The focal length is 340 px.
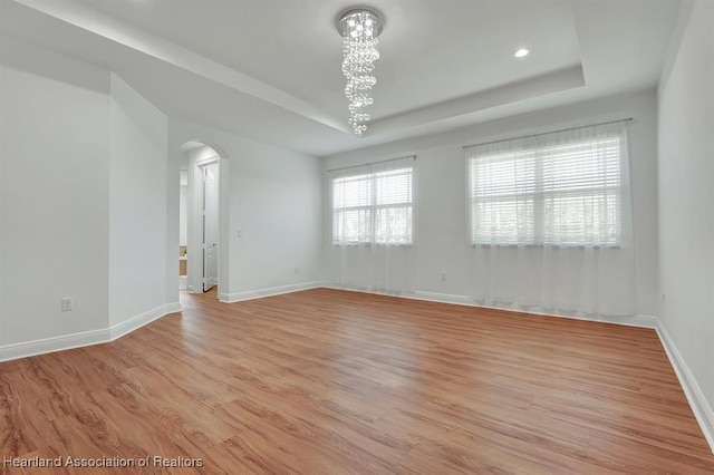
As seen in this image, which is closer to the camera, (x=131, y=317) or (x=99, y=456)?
(x=99, y=456)

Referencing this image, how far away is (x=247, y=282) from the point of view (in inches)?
223

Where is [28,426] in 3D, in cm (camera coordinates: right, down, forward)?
(-177, 102, 181)

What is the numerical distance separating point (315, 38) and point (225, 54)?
0.96 metres

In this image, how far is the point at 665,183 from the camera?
3.21m

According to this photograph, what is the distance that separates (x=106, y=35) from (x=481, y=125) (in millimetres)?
4472

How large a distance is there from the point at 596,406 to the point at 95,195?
4411 mm

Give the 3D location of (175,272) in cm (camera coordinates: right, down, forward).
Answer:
(-253, 49, 469)

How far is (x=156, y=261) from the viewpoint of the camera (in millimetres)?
4285

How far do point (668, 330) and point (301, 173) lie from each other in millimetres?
5762

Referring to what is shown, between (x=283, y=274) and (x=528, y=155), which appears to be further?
(x=283, y=274)

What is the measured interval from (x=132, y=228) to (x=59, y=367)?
5.33 feet

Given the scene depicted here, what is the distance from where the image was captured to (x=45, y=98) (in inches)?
117

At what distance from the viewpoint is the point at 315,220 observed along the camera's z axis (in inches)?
275

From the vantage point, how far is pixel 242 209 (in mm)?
5637

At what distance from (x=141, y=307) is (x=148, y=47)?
278 cm

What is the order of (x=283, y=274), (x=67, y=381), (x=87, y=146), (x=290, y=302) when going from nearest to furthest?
(x=67, y=381) → (x=87, y=146) → (x=290, y=302) → (x=283, y=274)

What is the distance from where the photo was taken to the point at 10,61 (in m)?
2.78

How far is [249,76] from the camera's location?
3824mm

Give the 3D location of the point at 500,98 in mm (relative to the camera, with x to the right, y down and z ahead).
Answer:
(1809, -1753, 4238)

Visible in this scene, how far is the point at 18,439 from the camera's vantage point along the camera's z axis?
5.55 feet

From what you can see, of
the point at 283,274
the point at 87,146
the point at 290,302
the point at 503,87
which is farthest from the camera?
the point at 283,274

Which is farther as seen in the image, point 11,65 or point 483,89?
point 483,89
